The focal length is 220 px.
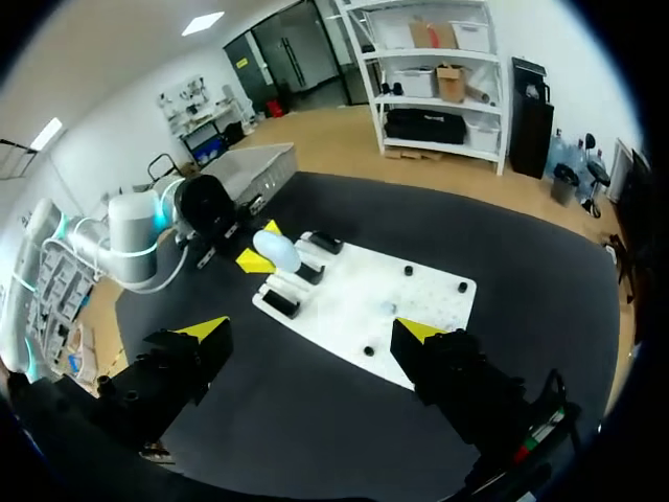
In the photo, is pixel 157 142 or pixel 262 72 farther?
pixel 262 72

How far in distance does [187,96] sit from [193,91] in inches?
6.79

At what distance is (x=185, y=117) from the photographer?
3020 millimetres

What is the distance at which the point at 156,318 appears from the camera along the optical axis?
382 mm

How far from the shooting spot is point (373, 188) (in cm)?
43.9

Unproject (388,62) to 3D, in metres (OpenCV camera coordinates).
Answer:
(0.642, -1.715, 1.483)

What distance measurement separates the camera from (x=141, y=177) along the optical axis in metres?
2.764

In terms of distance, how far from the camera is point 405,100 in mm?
1373

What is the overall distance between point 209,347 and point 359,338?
209 mm

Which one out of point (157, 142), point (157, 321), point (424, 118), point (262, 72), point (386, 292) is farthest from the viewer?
point (262, 72)

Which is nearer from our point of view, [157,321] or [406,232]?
[406,232]

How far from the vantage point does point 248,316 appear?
0.326 m

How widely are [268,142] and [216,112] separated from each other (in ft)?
5.452

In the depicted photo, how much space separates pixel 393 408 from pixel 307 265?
0.755 ft

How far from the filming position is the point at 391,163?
1793 millimetres

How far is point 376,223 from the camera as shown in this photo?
0.373 meters

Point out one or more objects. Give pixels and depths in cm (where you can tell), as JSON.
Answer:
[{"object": "box", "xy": [252, 168]}, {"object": "board", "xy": [354, 277], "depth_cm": 31.1}, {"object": "case", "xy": [277, 252], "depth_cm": 21.5}]

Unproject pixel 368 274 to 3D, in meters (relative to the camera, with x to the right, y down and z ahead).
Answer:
(0.068, 0.043, 0.308)
